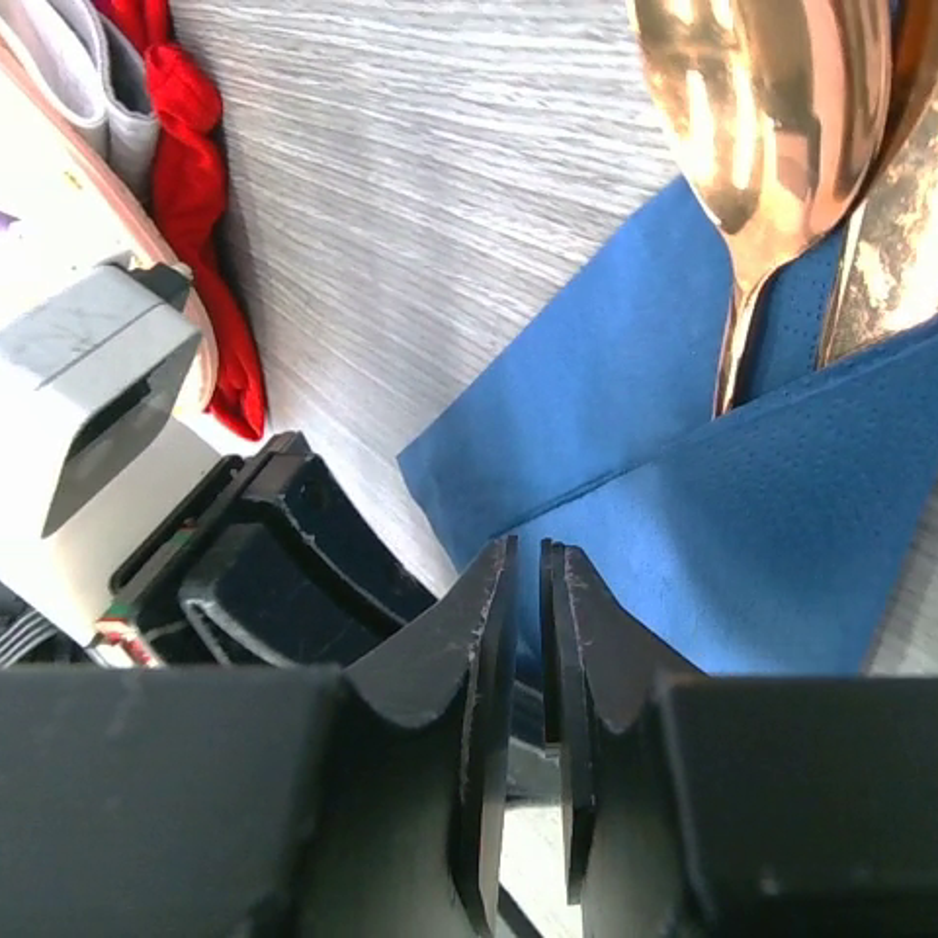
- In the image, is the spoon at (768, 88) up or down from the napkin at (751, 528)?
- up
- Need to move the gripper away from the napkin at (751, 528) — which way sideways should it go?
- left
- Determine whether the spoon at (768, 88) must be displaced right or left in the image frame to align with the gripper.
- left
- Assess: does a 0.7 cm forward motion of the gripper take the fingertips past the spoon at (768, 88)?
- no
